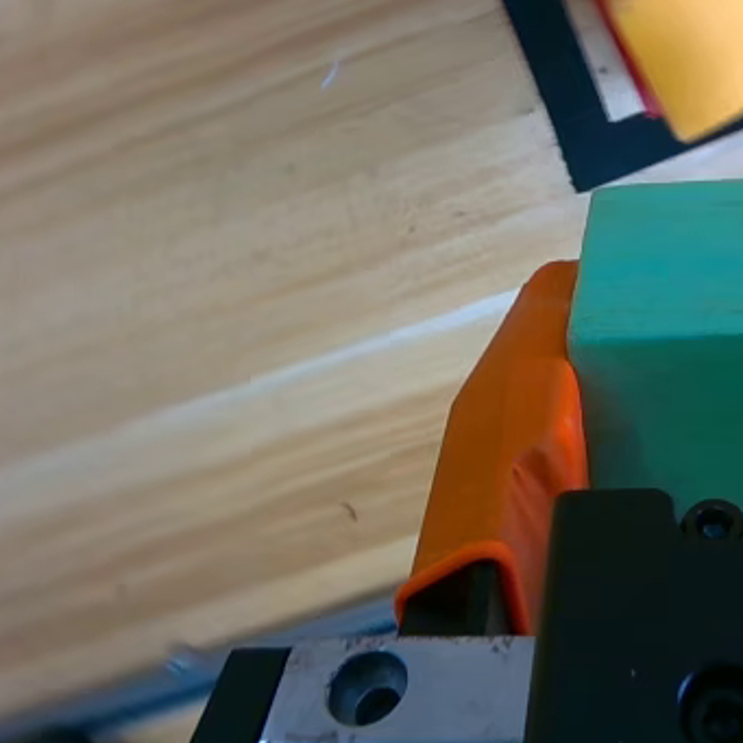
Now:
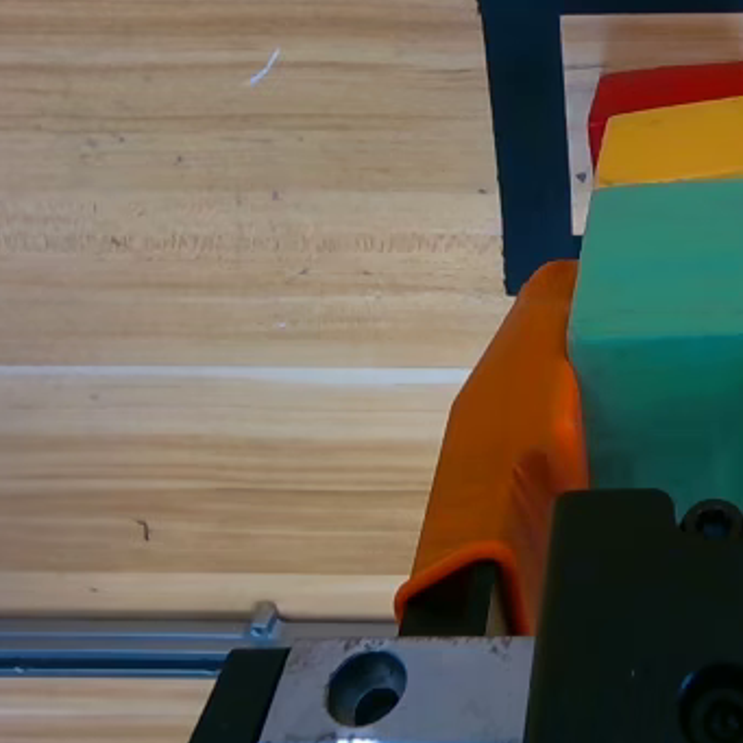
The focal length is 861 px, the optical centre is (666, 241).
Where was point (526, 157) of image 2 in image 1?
[555, 69]
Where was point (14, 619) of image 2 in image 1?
[269, 633]
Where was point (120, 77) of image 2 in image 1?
[228, 115]
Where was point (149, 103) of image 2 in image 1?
[255, 129]
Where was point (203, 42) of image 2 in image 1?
[282, 63]
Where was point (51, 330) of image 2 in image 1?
[230, 353]
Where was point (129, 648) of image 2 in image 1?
[370, 619]
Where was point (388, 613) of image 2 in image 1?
hidden
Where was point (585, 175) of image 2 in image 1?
[606, 68]
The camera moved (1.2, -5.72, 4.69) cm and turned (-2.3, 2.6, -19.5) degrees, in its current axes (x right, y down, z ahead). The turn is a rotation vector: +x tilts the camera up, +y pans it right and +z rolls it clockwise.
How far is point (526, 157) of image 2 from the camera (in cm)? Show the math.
Same point in image 1: (555, 69)
Lens distortion: small
Corrected for the turn = (555, 69) rotated by (2.3, -2.6, 19.5) degrees = (585, -2)
Shift in y = -2 - 157 = -159 px
Pixels from centre = -2 - 241 = -243 px
Depth = (focal length * move down - pixels from centre * move ahead) / shift = (861 * (-5.72) - (-243) * 4.69) / (-159) = (-4924.92 - (-1139.67)) / (-159) = -3785.25 / (-159) = 23.8 cm
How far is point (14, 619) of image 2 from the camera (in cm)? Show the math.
Same point in image 1: (269, 633)
Lens distortion: too large to triangulate
Estimated depth: about 32.2 cm
